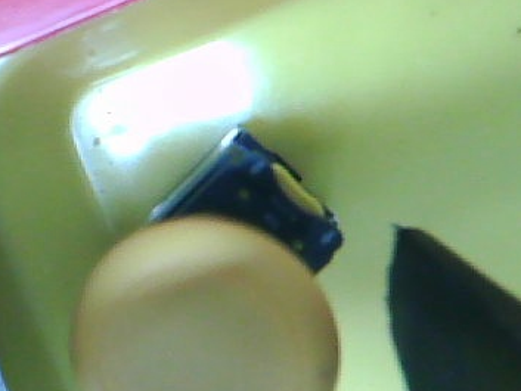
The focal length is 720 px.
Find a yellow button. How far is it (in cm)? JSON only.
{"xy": [210, 334], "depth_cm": 10.0}
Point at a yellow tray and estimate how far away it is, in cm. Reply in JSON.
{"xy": [480, 53], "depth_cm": 16.4}
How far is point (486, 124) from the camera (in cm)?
16.6
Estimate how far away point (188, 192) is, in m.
0.139
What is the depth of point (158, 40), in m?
0.174
